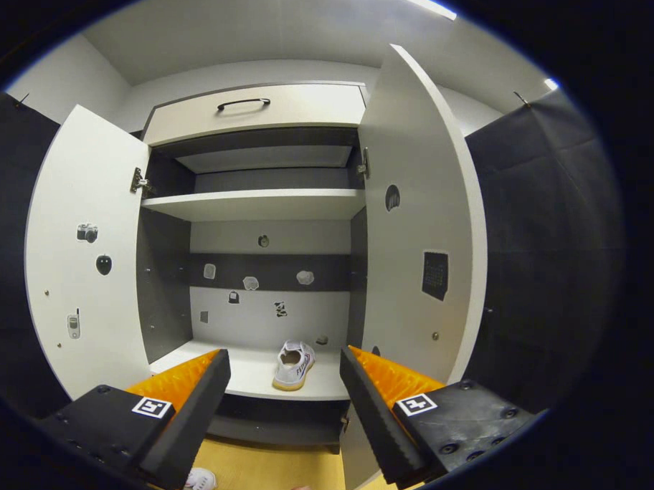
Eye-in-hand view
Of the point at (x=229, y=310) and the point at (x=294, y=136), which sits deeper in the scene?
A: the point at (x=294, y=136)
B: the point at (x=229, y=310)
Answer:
B
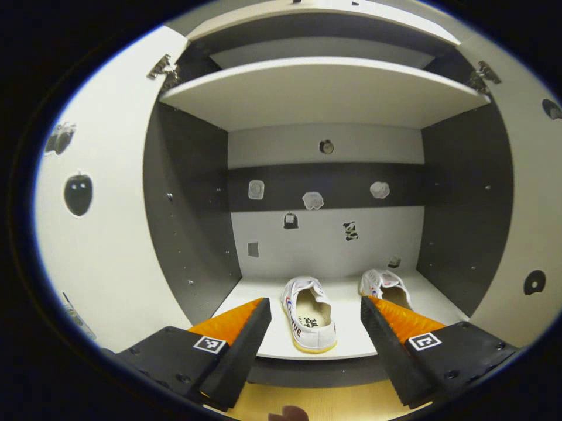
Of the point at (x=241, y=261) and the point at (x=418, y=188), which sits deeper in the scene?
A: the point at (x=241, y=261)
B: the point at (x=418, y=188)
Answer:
A
